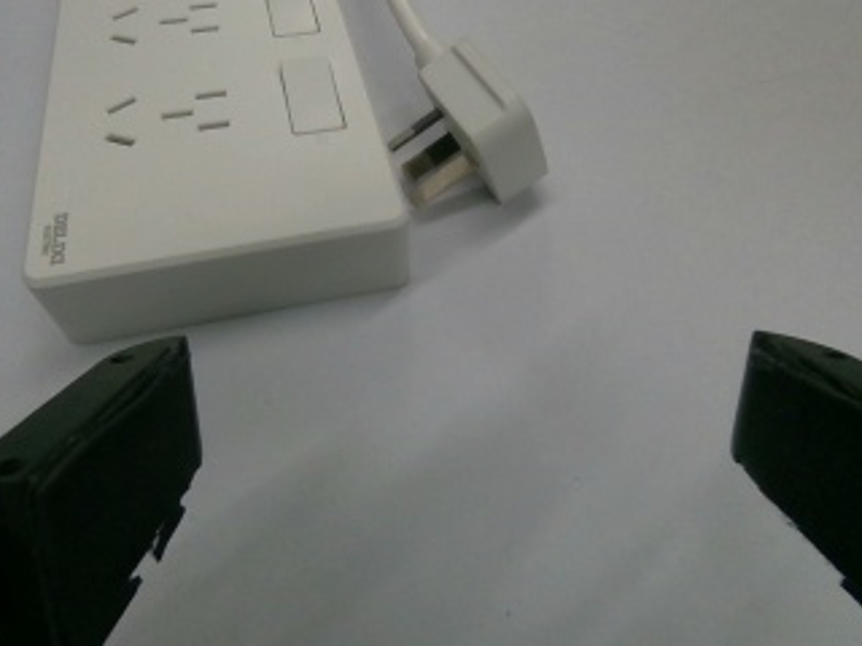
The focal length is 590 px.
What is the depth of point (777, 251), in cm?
16.6
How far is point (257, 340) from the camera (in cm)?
14.6
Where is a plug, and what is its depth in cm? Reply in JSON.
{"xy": [488, 146], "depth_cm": 14.6}
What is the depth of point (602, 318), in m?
0.152
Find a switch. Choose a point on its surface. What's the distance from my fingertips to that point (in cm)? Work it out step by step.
Where the fingertips would meet: at (454, 362), depth ≈ 11.4 cm
Switch: at (305, 74), depth ≈ 16.2 cm
Ahead = object depth − fingertip depth = 16.2 − 11.4 = 4.8 cm
Right of the fingertips ≈ -3.7 cm
Down from the fingertips ≈ -7.7 cm
Distance = √(ahead² + right² + down²) = √(4.8² + (-3.7)² + (-7.7)²) = 9.8 cm
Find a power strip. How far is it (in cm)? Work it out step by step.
Position in the image: (219, 211)
Edges: (39, 170), (391, 170)
Size in pixels = 391 − 39 = 352 px
Real size ≈ 8.6 cm
Depth = focal length × real size ÷ size in pixels = 590 × 8.6 ÷ 352 = 14.4 cm
